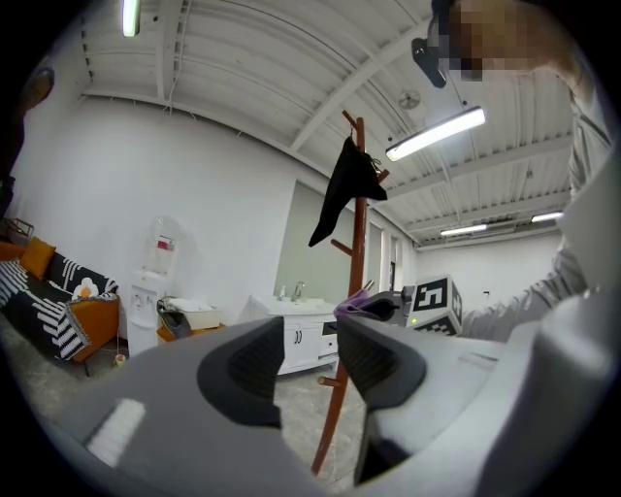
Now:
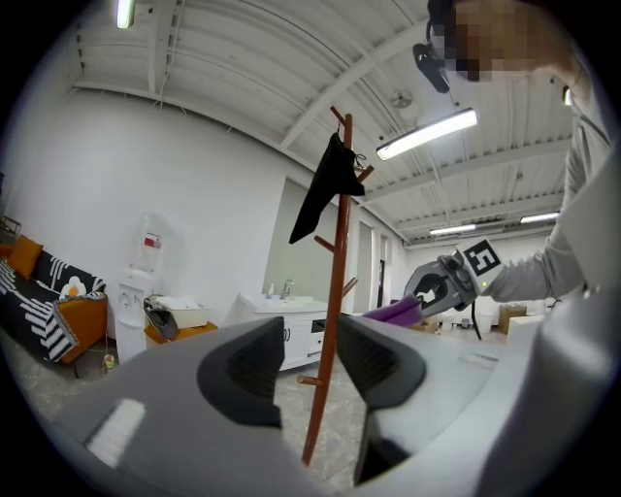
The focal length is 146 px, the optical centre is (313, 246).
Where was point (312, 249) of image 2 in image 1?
[324, 252]
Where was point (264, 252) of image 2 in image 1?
[275, 255]
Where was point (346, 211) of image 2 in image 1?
[363, 214]
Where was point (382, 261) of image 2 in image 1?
[393, 263]
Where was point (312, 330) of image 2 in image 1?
[324, 332]
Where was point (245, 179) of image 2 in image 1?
[256, 182]
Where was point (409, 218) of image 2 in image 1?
[420, 219]
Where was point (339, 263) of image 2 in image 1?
[357, 266]
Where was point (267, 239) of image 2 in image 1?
[278, 241]
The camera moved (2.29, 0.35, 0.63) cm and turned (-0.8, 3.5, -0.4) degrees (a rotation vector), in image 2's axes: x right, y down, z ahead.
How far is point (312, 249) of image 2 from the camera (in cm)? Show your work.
Same point in image 1: (324, 252)
Lens distortion: small
Corrected for the turn = (324, 252) rotated by (0.8, -3.5, 0.4) degrees = (315, 250)
Parallax in x = 315 − 312 = 3 px, too small to triangulate
Estimated depth ≈ 214.9 cm
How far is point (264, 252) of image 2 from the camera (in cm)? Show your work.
Same point in image 1: (275, 255)
Lens distortion: small
Corrected for the turn = (275, 255) rotated by (0.8, -3.5, 0.4) degrees = (265, 253)
Parallax in x = 265 − 264 = 1 px, too small to triangulate
Estimated depth ≈ 163.8 cm
